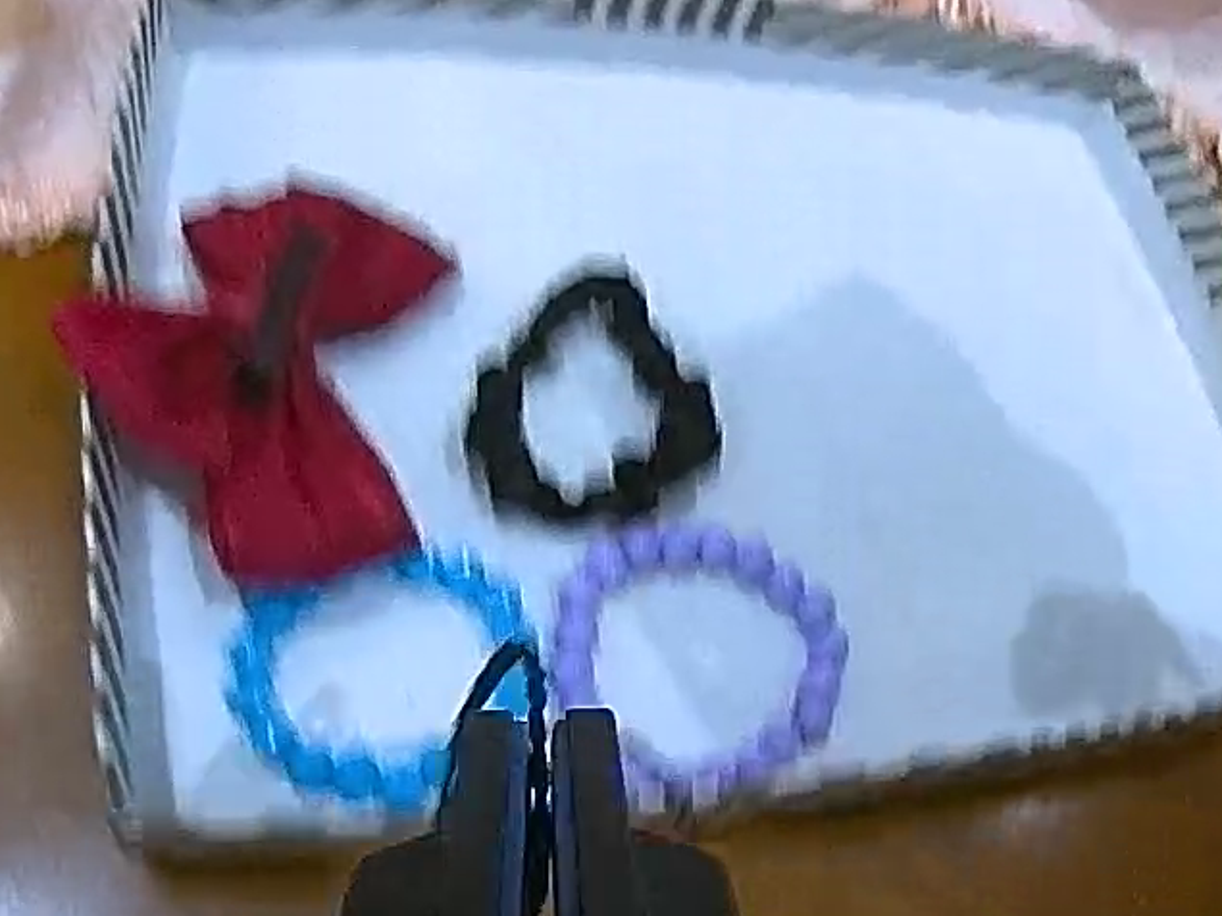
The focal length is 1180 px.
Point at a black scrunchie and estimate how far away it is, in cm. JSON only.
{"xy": [687, 439], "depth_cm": 27.4}
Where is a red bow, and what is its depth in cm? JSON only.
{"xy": [228, 395], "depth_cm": 22.9}
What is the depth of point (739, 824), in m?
0.243
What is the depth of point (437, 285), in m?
0.285
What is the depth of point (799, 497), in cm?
28.5
